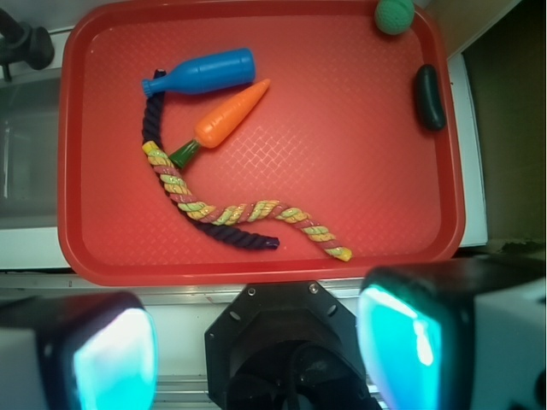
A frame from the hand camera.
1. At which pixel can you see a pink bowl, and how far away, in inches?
can't see any pink bowl
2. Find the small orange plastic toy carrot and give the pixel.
(228, 117)
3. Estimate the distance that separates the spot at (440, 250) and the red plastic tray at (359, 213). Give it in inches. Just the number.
3.4
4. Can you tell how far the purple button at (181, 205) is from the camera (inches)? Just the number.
not in the image
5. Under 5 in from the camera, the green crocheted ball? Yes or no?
no
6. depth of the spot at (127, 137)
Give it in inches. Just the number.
11.1
